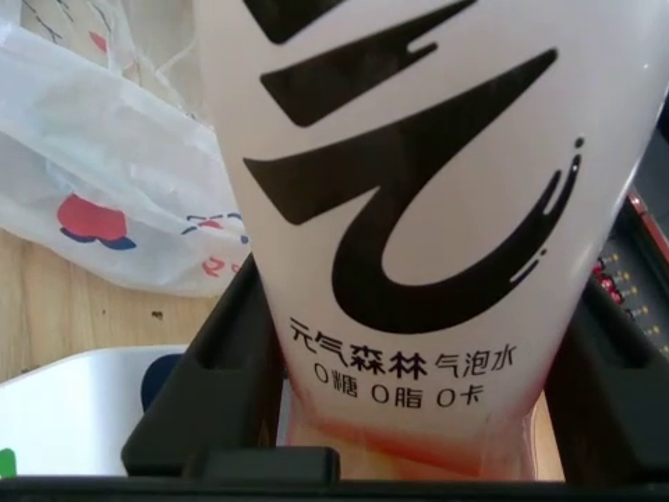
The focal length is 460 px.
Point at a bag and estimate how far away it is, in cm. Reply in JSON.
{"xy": [84, 165], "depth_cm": 17.1}
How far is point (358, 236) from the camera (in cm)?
6.2
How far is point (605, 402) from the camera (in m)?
0.075
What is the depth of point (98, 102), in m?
0.169
